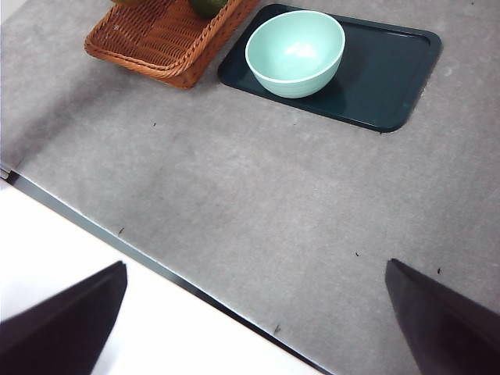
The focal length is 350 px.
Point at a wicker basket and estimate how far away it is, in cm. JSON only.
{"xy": [157, 38], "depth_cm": 56.4}
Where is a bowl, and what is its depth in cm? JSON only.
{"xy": [294, 51], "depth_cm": 47.1}
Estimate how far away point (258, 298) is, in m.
0.354
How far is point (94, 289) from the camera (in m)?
0.101
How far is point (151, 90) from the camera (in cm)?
52.5
